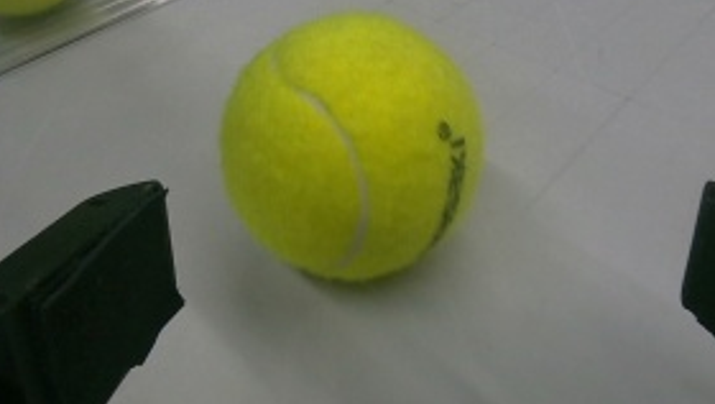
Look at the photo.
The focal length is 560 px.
> the depth at pixel (218, 295)? Report lengths in centimeters. No need to be exact.
In this image, the depth of pixel (218, 295) is roughly 16 centimeters.
> In terms of distance to the camera, which is greater: pixel (437, 154) or pixel (680, 318)?
Of pixel (437, 154) and pixel (680, 318), the one with the larger depth is pixel (680, 318).
> Pixel (517, 34) and pixel (261, 177): which is further from the camera?
As for pixel (517, 34) and pixel (261, 177), the farther away is pixel (517, 34).
> How far does pixel (233, 366) lie from the point of view of this shot? Report lengths in centimeters. No need to be exact.
Looking through the camera, pixel (233, 366) is about 14 centimeters away.
